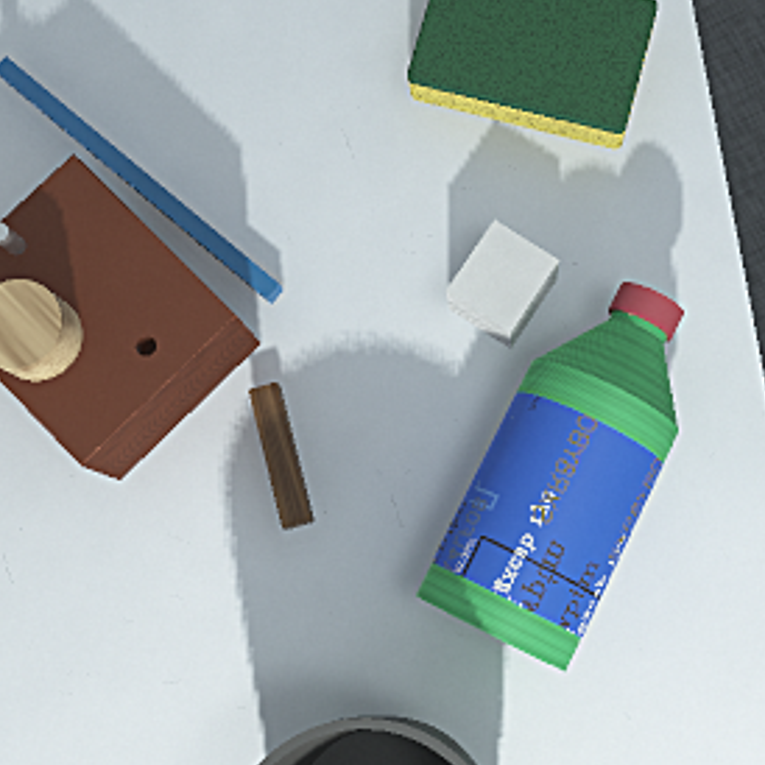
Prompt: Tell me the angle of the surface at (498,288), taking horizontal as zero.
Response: 0°

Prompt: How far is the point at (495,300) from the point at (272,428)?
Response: 0.115 metres

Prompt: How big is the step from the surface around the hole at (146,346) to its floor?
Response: 0.013 metres

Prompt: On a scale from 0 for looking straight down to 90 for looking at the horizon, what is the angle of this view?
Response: 11°

